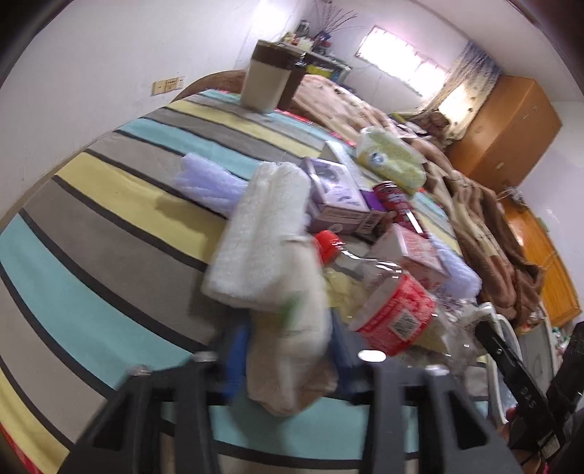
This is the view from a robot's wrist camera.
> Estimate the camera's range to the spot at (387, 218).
21.2 cm
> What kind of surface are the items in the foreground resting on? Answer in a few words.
A multicolored striped surface
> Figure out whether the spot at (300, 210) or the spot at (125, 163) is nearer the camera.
The spot at (300, 210)
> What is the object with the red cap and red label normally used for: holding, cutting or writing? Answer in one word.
Holding
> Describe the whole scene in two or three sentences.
A cluttered pile of items, including a red-capped bottle with a red label, small boxes and crumpled whitish objects, sits on a surface with colored stripes. Dark gripper parts appear blurred at the bottom of the view. Behind the pile are a bunched brown cloth, a pale wall and a bright window.
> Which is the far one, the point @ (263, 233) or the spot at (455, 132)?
The spot at (455, 132)
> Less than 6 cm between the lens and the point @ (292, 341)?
No
